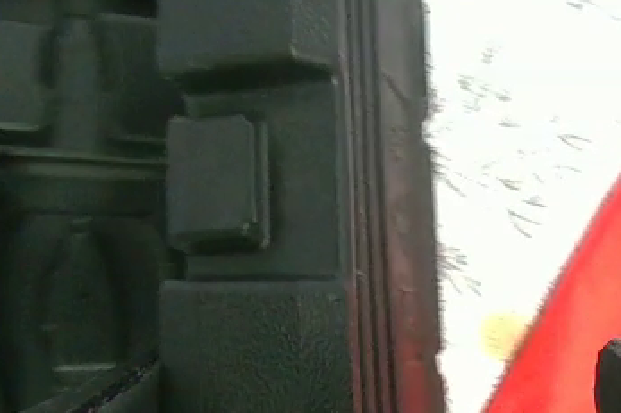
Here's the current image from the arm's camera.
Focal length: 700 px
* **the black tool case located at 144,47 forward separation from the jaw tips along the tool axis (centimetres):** 14.7
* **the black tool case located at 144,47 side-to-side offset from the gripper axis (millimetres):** left by 93
